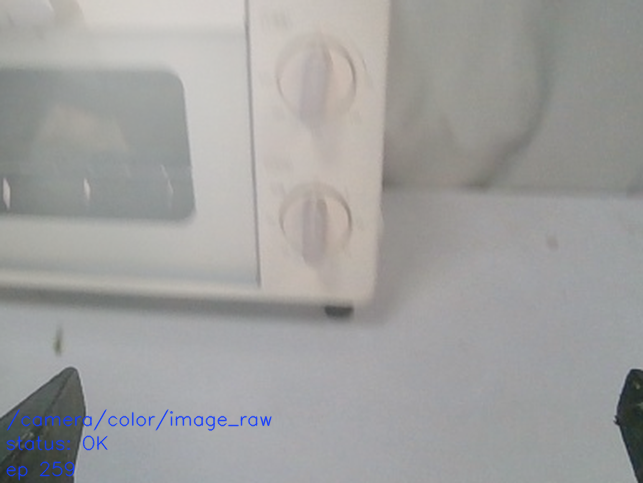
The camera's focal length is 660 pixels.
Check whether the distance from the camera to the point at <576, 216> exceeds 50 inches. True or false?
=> false
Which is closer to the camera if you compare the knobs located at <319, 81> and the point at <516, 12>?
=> the knobs located at <319, 81>
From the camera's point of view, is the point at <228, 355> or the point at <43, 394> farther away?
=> the point at <228, 355>
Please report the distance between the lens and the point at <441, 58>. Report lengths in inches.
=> 19.9 inches
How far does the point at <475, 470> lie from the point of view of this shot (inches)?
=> 11.9 inches
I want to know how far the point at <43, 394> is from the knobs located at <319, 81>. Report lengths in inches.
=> 9.2 inches
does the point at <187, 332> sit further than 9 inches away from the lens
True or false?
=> true
